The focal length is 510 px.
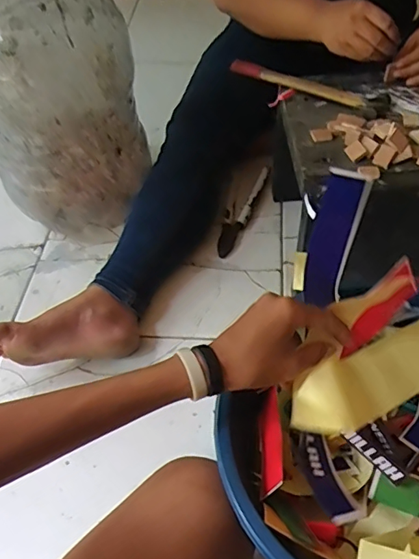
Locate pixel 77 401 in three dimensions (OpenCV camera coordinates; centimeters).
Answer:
(-10.6, 9.9, 40.1)

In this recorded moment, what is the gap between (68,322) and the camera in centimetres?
64.8

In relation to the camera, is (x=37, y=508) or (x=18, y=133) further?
(x=18, y=133)

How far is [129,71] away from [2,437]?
1.770 feet

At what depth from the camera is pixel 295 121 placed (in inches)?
27.54

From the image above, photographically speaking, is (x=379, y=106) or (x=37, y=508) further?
(x=379, y=106)

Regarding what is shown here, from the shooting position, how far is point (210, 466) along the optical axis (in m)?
0.478

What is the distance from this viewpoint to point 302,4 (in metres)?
0.846

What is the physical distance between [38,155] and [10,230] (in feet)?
1.242

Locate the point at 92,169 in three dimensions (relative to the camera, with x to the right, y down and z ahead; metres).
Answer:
(-0.176, -0.164, 0.784)

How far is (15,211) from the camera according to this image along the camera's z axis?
1.041 meters

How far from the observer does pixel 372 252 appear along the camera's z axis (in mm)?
649

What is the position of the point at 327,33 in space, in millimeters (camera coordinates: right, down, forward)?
(161, -331, 723)

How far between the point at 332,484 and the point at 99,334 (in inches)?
13.65

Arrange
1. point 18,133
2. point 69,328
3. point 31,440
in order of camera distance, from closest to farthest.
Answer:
point 31,440 < point 69,328 < point 18,133

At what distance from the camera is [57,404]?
15.77 inches

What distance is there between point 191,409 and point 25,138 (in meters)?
0.433

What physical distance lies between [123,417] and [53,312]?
277 millimetres

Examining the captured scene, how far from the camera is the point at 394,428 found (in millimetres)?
546

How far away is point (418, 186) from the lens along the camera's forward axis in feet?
1.957

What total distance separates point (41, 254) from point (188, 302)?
0.885 ft

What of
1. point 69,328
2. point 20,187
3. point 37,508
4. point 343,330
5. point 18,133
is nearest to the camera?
point 343,330

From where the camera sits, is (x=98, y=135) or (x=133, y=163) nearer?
(x=98, y=135)
